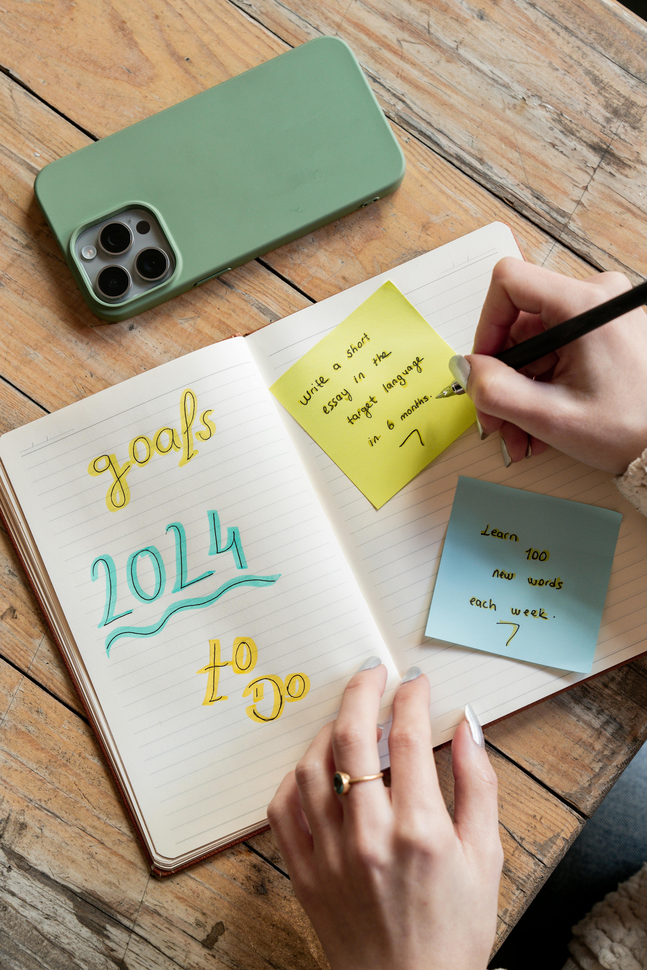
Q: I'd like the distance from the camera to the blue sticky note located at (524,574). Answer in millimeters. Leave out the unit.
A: 346
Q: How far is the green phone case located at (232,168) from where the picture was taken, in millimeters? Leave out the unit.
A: 344
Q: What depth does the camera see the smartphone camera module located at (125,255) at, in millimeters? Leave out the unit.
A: 344
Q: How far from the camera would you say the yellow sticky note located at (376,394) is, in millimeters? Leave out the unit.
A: 351
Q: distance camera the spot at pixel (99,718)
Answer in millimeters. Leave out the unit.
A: 340
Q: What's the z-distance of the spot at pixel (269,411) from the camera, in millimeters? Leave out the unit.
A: 348
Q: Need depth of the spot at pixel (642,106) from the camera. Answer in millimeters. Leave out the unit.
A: 362
